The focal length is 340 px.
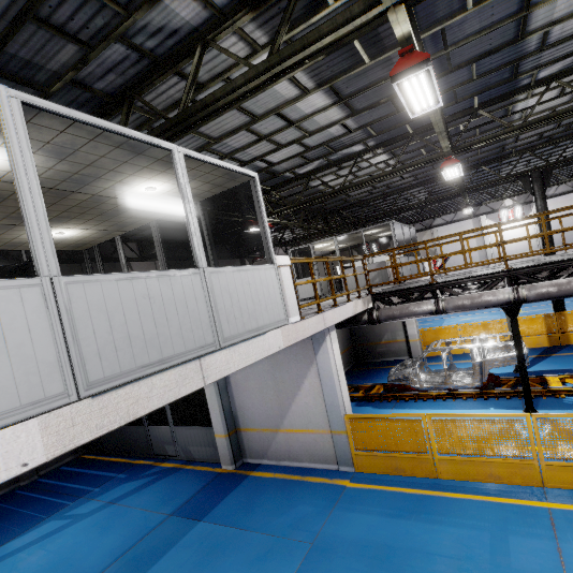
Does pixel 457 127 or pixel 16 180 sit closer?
pixel 16 180

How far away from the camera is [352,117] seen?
950cm

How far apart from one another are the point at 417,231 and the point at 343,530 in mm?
30471

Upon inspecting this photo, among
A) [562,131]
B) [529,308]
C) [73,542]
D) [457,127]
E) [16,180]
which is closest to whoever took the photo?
[16,180]

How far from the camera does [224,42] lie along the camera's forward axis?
611cm

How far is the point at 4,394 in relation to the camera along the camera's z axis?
113 inches

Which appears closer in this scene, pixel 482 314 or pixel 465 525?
pixel 465 525

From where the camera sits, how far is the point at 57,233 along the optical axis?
7.83 m

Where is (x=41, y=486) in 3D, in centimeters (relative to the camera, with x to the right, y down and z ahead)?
(-843, 693, 1193)

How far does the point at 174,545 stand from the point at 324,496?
3395mm

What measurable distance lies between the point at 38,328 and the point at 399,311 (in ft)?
30.4

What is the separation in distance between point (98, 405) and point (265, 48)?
628cm

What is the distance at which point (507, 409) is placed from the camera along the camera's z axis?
9.92 metres

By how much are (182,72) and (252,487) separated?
31.2ft

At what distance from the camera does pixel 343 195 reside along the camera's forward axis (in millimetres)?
18094

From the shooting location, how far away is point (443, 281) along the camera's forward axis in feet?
33.5

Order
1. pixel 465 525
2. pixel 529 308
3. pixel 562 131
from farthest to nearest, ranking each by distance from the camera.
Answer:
pixel 529 308 → pixel 562 131 → pixel 465 525

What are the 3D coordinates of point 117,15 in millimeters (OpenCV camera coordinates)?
(-2401, -3862, 5250)

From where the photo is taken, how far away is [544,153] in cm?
1765

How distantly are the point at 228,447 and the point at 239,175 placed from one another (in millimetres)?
7734

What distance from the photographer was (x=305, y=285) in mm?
18683

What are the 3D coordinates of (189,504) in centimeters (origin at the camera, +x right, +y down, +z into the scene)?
(-247, 561, 866)

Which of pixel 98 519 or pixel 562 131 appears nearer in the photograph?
pixel 98 519
